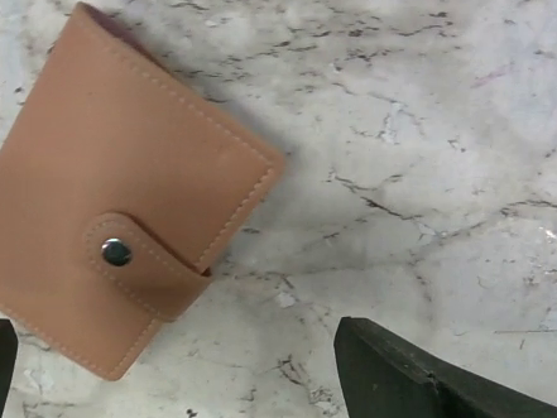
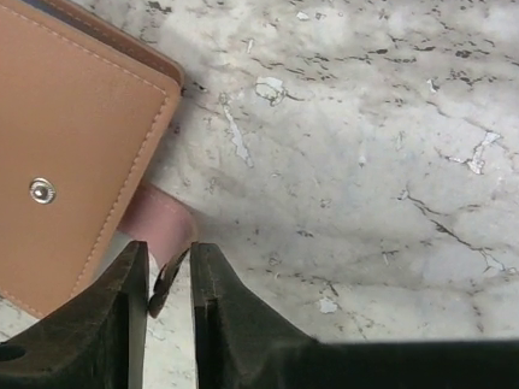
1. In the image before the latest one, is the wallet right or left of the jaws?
left
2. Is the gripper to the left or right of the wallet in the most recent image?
right
